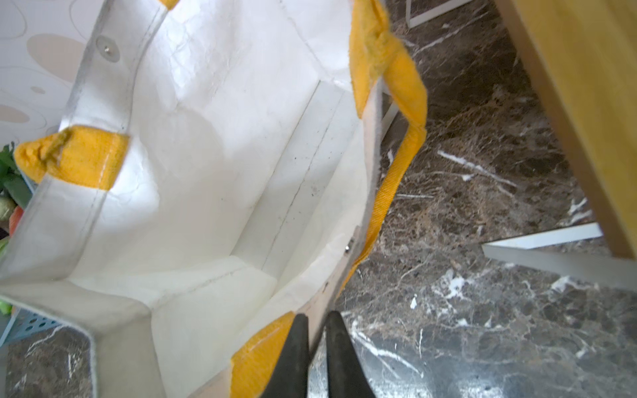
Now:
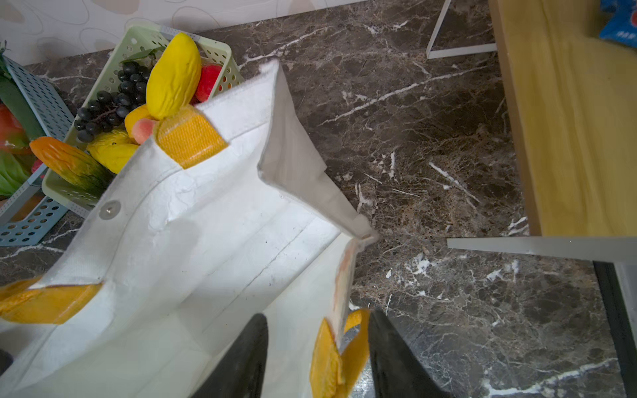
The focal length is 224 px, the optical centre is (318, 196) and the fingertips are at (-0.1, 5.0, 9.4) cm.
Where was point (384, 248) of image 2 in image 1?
[401, 270]
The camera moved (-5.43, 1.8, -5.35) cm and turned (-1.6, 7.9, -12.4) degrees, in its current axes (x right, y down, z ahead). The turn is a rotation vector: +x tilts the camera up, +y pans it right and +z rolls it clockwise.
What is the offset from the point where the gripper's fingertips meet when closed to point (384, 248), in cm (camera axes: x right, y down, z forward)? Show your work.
In image 1: (401, 270)
Lens distortion: small
Corrected for the turn = (401, 270) rotated by (1.6, -7.9, 12.4) degrees = (351, 273)
Disparity in x = 351 − 384 = -33 px
Pixels from centre = 351 − 318 = 33 px
Depth = (focal length × move right − pixels from centre × move ahead) / disparity = (224 × (-5.43) − 33 × (-5.35)) / (-33) = (-1216.32 − (-176.55)) / (-33) = -1039.77 / (-33) = 31.5 cm
Right of the camera ≈ 9.3 cm
Down from the camera ≈ 6.8 cm
Offset = (right, down, depth) − fingertips = (9.3, 6.8, 31.5) − (-0.1, 5.0, 9.4) = (9.4, 1.8, 22.1) cm
Between the fingers? no
